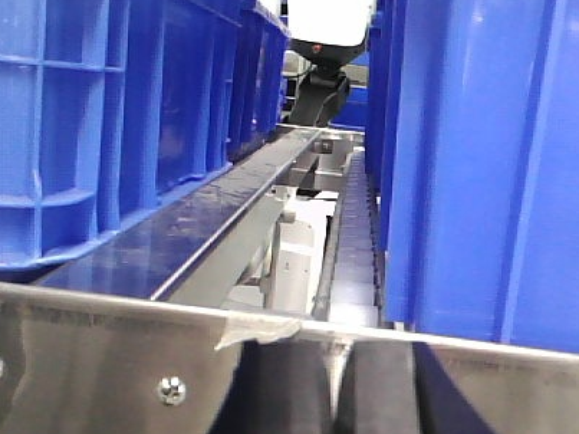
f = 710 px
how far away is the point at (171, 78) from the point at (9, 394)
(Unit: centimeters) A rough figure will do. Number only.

25

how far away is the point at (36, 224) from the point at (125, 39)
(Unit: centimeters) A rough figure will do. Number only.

10

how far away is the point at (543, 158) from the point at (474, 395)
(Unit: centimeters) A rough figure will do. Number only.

8

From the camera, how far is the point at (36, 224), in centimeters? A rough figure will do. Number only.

27

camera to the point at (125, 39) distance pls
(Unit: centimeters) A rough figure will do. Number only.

32

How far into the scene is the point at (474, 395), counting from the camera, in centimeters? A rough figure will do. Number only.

23

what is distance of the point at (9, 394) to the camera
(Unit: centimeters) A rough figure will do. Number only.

24

